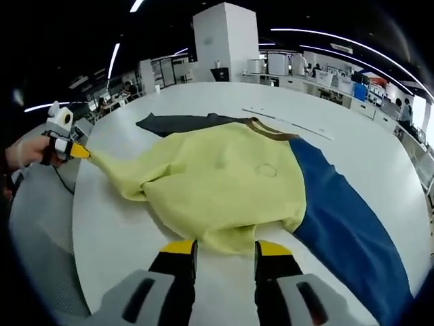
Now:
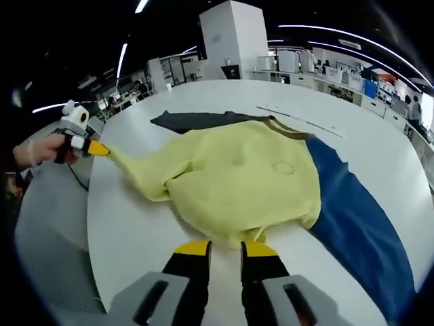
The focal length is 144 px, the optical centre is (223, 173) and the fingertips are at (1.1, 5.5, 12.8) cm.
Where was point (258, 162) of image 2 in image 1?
[241, 165]
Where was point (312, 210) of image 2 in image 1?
[297, 213]
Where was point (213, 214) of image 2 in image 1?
[193, 218]
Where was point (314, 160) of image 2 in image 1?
[298, 162]
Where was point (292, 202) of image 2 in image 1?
[275, 204]
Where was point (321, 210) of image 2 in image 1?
[305, 212]
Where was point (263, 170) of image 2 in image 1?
[245, 173]
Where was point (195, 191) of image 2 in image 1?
[175, 195]
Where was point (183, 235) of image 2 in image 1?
[162, 237]
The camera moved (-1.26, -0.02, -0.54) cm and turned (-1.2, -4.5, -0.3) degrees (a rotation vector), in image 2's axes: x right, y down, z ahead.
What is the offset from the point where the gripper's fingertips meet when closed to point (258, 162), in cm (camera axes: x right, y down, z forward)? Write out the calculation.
In image 1: (241, 165)
Lens distortion: small
With the camera's turn undone = (241, 165) rotated by (1.2, 4.5, 0.3) degrees = (253, 162)
Disparity in x = 253 - 258 = -5 px, too small to triangulate
Depth: about 22.2 cm
Right of the camera = (x - centre x) * depth / focal length = (258 - 223) * 22.2 / 144 = 5.4 cm
Down from the camera = (y - centre y) * depth / focal length = (162 - 173) * 22.2 / 144 = -1.7 cm
From the fingertips = (right, down, depth) - fingertips = (5.4, -1.7, 22.2) - (1.1, 5.5, 12.8) = (4.3, -7.2, 9.4) cm
Between the fingers? no
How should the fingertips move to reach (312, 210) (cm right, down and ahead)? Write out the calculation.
In image 1: (297, 213)
Lens distortion: too large to triangulate
Depth: about 13.6 cm
Right of the camera: about 10.1 cm
Down from the camera: about 4.2 cm
From the fingertips = (right, down, depth) - fingertips = (10.1, 4.2, 13.6) - (1.1, 5.5, 12.8) = (9.0, -1.3, 0.8) cm
Between the fingers? no
